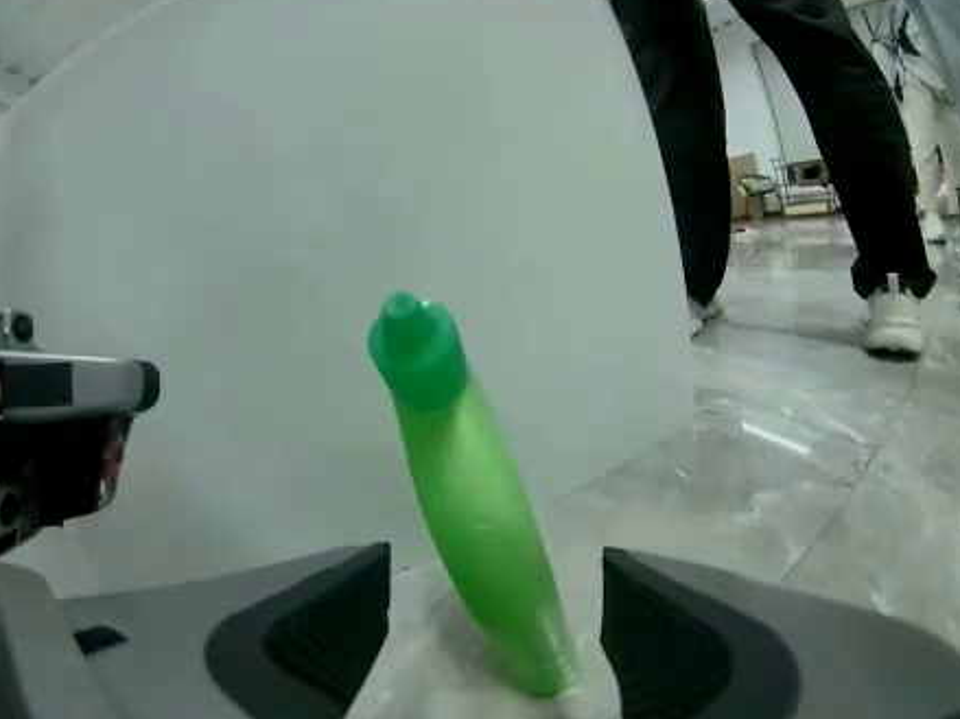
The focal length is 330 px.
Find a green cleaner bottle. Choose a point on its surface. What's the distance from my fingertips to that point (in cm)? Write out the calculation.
Where the fingertips would meet: at (469, 543), depth ≈ 10.7 cm
Green cleaner bottle: at (471, 484), depth ≈ 11.4 cm
Forward = object depth - fingertip depth = 11.4 - 10.7 = 0.7 cm
Right of the fingertips ≈ 0.0 cm
Down from the fingertips ≈ -1.9 cm
Straight-line distance = sqrt(forward^2 + right^2 + down^2) = sqrt(0.7^2 + 0.0^2 + (-1.9)^2) = 2.0 cm
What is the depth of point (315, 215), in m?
0.191
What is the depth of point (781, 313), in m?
0.582
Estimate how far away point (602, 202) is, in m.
0.256
